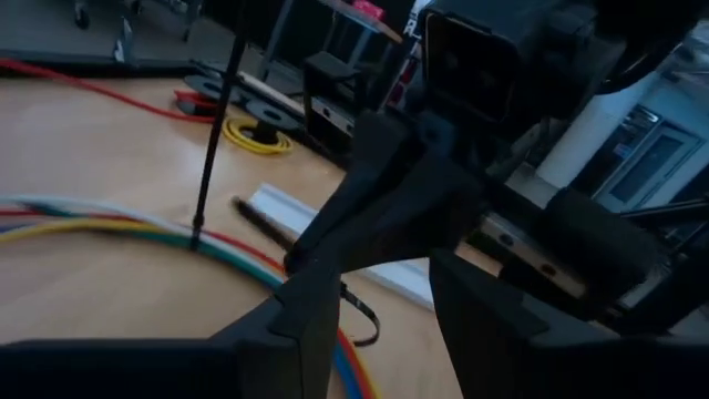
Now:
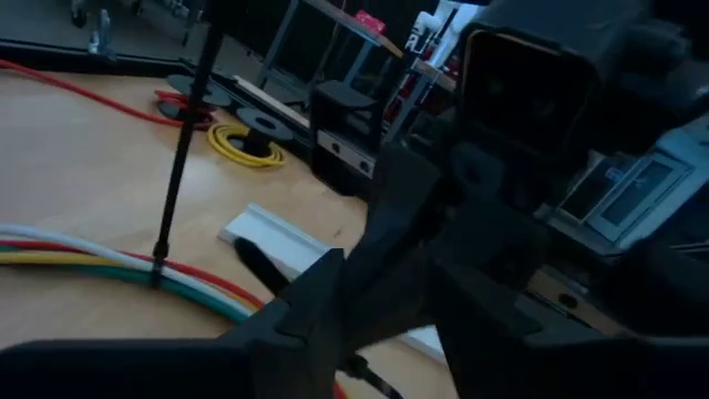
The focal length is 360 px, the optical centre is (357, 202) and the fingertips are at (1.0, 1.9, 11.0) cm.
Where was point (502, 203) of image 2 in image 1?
[450, 158]
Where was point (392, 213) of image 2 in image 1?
[365, 167]
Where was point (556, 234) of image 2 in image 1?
[498, 187]
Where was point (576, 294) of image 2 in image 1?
[513, 234]
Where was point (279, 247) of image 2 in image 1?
[290, 219]
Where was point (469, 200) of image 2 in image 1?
[426, 155]
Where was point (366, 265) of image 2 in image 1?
[338, 209]
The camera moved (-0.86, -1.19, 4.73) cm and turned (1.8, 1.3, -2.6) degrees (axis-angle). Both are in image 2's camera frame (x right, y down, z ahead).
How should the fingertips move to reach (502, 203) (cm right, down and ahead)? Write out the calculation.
In image 1: (450, 158)
Lens distortion: small
Without the rotation = (450, 158) rotated by (-1.8, -1.3, 2.6) degrees = (443, 174)
Parallax in x = 443 − 502 = -59 px
Pixels from centre = 443 − 357 = 86 px
Depth = (focal length × move right − pixels from centre × move ahead) / parallax = (360 × (-0.86) − 86 × 4.73) / (-59) = (-309.6 − 406.78) / (-59) = -716.38 / (-59) = 12.1 cm
Right of the camera = (x − centre x) × depth / focal length = (502 − 357) × 12.1 / 360 = 4.9 cm
Down from the camera = (y − centre y) × depth / focal length = (203 − 202) × 12.1 / 360 = 0.0 cm
From the fingertips = (right, down, depth) − fingertips = (4.9, 0.0, 12.1) − (1.0, 1.9, 11.0) = (3.9, -1.9, 1.1) cm
Is that point where the fingertips would close? no
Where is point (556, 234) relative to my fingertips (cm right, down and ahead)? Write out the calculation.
In image 1: (498, 187)
Lens distortion: small
Without the rotation = (498, 187) rotated by (-1.8, -1.3, 2.6) degrees = (489, 205)
Parallax in x = 489 − 556 = -67 px
Pixels from centre = 489 − 357 = 132 px
Depth = (focal length × move right − pixels from centre × move ahead) / parallax = (360 × (-0.86) − 132 × 4.73) / (-67) = (-309.6 − 624.36) / (-67) = -933.96 / (-67) = 13.9 cm
Right of the camera = (x − centre x) × depth / focal length = (556 − 357) × 13.9 / 360 = 7.7 cm
Down from the camera = (y − centre y) × depth / focal length = (234 − 202) × 13.9 / 360 = 1.2 cm
From the fingertips = (right, down, depth) − fingertips = (7.7, 1.2, 13.9) − (1.0, 1.9, 11.0) = (6.7, -0.7, 2.9) cm
Is that point where the fingertips would close? no
